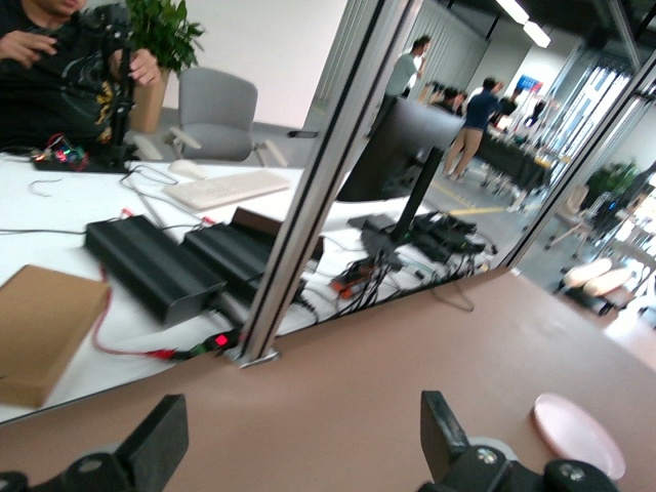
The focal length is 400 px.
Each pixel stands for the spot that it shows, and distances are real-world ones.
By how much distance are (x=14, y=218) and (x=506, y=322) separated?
46.97 inches

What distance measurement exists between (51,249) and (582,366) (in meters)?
1.29

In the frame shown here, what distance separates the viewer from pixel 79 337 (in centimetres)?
53.7

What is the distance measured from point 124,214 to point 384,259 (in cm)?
65.0

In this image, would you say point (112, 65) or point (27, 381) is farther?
point (112, 65)

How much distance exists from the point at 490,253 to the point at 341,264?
73.8cm

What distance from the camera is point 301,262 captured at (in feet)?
1.78

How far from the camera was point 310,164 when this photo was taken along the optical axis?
1.557 ft

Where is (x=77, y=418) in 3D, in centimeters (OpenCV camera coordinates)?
(-30.6, 20.3, 47.4)

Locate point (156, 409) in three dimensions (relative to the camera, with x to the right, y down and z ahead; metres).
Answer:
(-0.060, 0.055, 0.135)

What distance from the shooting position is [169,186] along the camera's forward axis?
3.370ft

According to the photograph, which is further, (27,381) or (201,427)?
(201,427)

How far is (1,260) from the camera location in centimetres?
62.5

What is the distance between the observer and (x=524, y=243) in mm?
1469

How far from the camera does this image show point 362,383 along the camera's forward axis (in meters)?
0.71

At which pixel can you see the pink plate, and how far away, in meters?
(580,438), 0.790 meters

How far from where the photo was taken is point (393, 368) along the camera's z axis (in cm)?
77.3

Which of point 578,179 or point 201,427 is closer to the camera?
point 201,427
